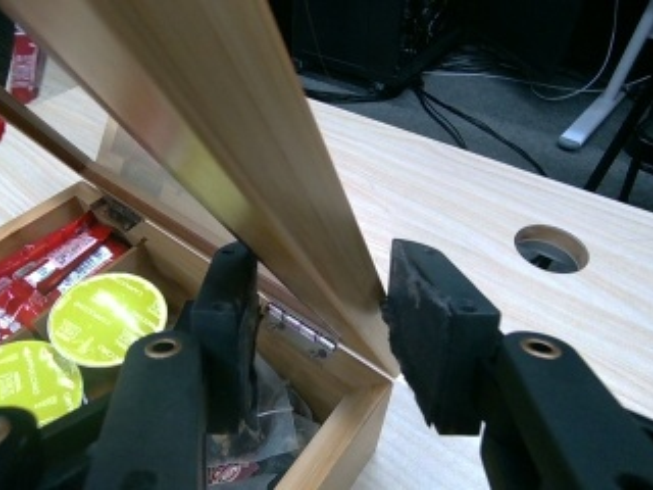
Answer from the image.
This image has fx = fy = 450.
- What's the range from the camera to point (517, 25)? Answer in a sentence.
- By my estimate, point (517, 25) is 168.0 cm from the camera.
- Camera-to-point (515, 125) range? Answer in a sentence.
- Point (515, 125) has a depth from the camera of 166.9 cm.
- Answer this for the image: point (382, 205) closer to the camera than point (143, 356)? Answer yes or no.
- no
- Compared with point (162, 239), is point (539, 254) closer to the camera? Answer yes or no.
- no
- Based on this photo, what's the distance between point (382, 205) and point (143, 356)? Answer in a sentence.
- Measured point to point, point (382, 205) and point (143, 356) are 32.3 cm apart.
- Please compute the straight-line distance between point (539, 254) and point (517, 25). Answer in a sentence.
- The straight-line distance between point (539, 254) and point (517, 25) is 164.9 cm.
